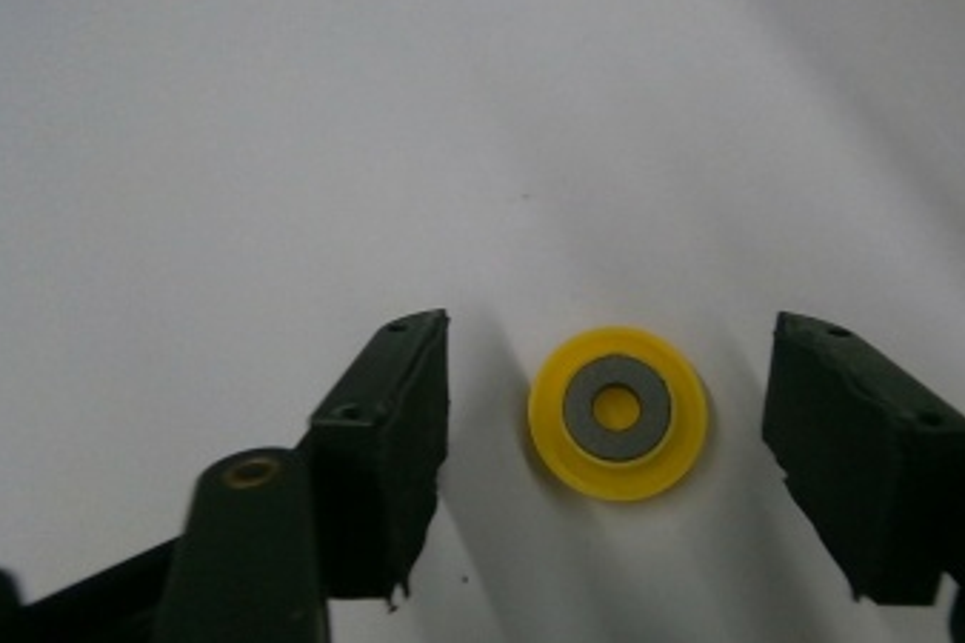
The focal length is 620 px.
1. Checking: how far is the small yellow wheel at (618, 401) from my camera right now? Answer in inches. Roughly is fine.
Approximately 4 inches.
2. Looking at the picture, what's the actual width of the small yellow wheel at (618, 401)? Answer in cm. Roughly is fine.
Approximately 3 centimeters.
